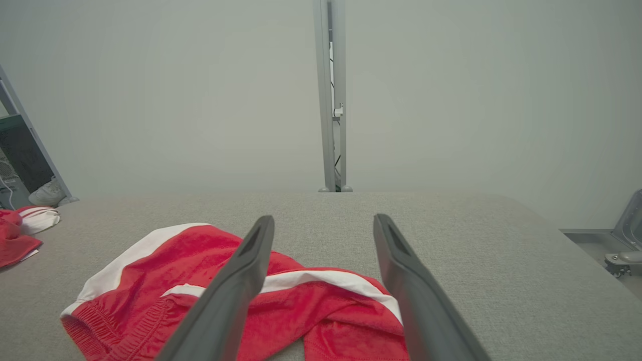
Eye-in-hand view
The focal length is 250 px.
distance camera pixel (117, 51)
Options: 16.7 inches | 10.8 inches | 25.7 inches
25.7 inches
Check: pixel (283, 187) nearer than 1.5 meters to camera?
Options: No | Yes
Yes
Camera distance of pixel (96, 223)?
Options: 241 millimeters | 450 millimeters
450 millimeters
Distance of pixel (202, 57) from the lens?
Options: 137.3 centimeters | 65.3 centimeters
65.3 centimeters
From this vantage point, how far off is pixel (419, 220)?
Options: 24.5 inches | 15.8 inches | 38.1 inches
15.8 inches
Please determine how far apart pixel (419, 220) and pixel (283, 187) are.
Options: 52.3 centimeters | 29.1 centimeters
52.3 centimeters
